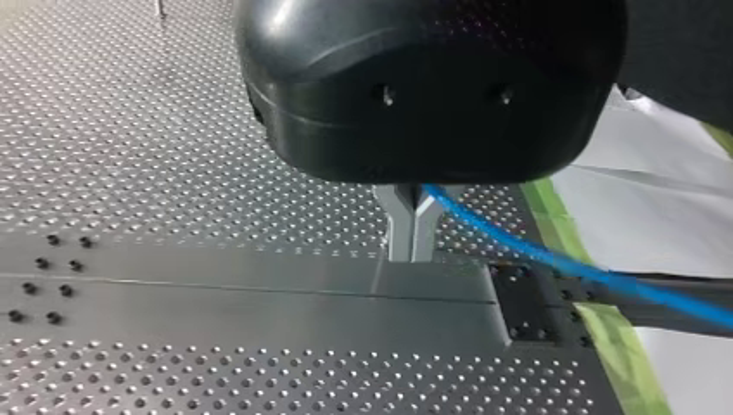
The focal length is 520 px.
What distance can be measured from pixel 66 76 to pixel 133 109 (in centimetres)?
11.8

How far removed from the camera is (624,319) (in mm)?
564

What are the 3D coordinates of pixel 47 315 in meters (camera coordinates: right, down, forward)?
(-0.279, 0.079, 0.453)

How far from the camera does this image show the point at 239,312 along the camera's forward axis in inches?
19.39

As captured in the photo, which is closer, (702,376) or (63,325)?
(63,325)

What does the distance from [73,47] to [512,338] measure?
724mm

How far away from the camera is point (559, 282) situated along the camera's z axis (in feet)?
1.941

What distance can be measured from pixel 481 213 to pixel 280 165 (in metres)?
0.258

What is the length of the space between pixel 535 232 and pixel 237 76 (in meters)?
0.483

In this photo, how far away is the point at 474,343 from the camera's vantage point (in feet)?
1.687

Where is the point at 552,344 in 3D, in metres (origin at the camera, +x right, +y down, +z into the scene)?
(0.180, 0.121, 0.527)

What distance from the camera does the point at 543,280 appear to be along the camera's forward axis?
590mm

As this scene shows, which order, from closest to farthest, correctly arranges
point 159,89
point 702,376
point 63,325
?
point 63,325 < point 702,376 < point 159,89

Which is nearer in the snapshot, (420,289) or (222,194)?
(420,289)

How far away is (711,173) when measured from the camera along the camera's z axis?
32.86 inches

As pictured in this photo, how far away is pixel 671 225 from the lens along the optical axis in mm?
713

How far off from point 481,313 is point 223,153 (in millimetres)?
366

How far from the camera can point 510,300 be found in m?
0.557

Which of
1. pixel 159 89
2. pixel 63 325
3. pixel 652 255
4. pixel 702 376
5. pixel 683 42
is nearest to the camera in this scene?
pixel 63 325

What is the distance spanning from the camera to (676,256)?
2.183 ft

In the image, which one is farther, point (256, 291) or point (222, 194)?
point (222, 194)

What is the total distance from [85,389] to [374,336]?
244 mm

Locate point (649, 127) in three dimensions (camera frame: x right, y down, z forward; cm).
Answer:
(49.0, -17.2, 93.4)
